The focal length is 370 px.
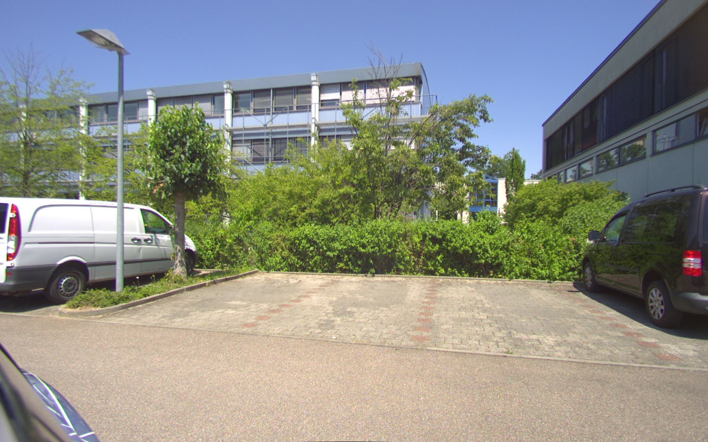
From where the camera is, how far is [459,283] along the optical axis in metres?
8.45

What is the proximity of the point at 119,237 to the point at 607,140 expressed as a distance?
21.1 m

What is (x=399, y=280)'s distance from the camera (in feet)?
29.3

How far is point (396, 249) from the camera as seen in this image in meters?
9.50

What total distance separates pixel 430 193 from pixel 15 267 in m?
10.1

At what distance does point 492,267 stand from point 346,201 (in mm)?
4339

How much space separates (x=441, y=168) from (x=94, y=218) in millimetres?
9774

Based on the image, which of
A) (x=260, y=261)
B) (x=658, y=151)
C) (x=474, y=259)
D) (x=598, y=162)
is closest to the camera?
(x=474, y=259)

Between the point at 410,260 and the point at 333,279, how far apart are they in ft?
6.59

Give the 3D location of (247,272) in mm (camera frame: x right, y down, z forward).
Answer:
(-2721, 1370, 9931)

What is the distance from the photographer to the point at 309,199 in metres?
10.8

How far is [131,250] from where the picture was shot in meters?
7.99

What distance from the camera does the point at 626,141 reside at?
16339 millimetres

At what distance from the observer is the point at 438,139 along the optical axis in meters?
12.7

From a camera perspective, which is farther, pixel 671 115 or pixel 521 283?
pixel 671 115

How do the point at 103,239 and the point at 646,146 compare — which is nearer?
the point at 103,239

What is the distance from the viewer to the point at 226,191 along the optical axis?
894 cm

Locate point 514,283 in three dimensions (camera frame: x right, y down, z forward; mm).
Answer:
(3780, 1414, 8346)

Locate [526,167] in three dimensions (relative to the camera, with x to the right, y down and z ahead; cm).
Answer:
(1703, -490, 3531)

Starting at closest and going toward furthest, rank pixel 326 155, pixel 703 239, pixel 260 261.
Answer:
pixel 703 239 < pixel 260 261 < pixel 326 155

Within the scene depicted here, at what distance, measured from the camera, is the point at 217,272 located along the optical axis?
32.1 ft

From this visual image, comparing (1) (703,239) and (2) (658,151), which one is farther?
(2) (658,151)

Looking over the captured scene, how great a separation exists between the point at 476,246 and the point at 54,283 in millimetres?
8574
